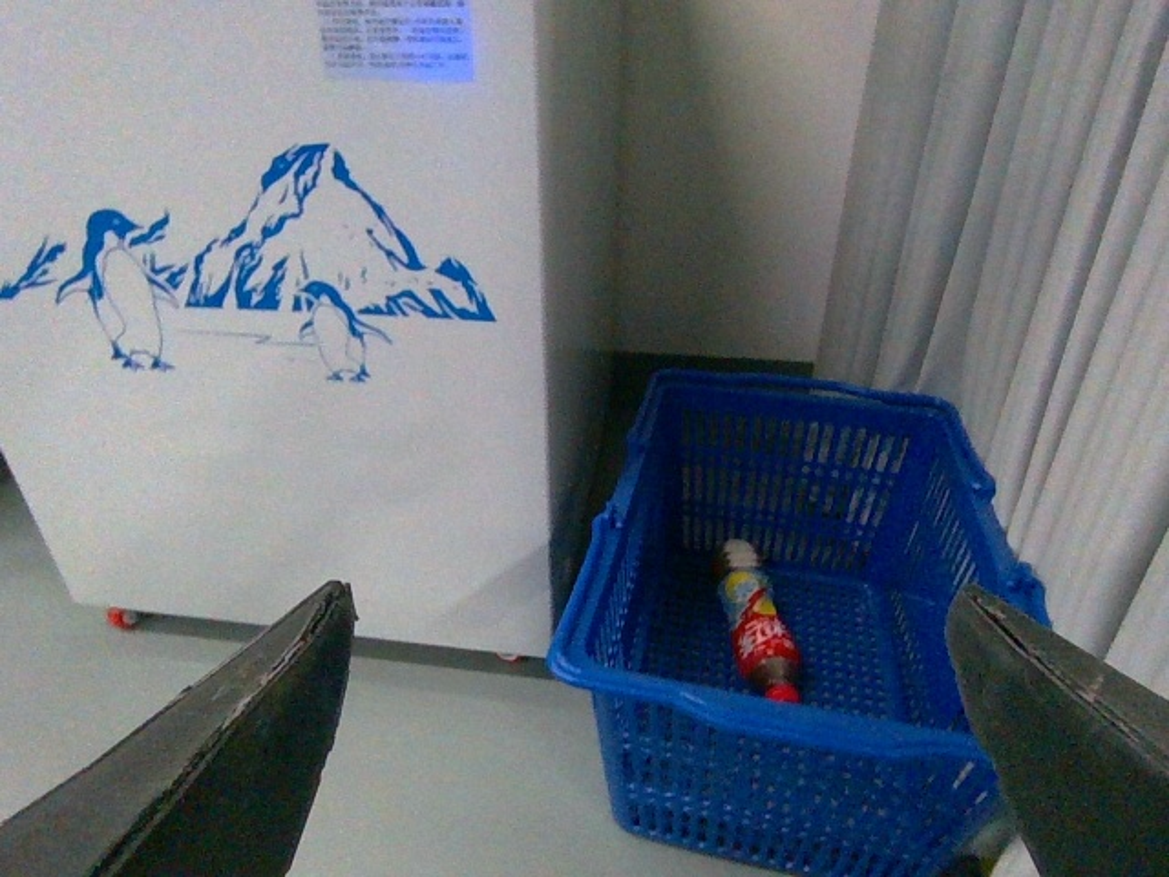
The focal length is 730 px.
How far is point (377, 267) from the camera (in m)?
0.519
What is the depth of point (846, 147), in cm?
81.2
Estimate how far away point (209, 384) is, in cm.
58.5
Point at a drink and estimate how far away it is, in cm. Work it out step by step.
Location: (757, 622)
Edge pixels: (731, 634), (779, 615)
Apparent size = √((779 − 731)² + (634 − 615)²) = 52 px
Real size ≈ 5.3 cm
Distance = focal length × real size ÷ apparent size = 730 × 5.3 ÷ 52 = 74.4 cm
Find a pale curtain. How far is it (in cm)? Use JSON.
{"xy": [1025, 276], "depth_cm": 51.5}
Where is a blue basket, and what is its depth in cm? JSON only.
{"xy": [802, 770], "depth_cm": 51.2}
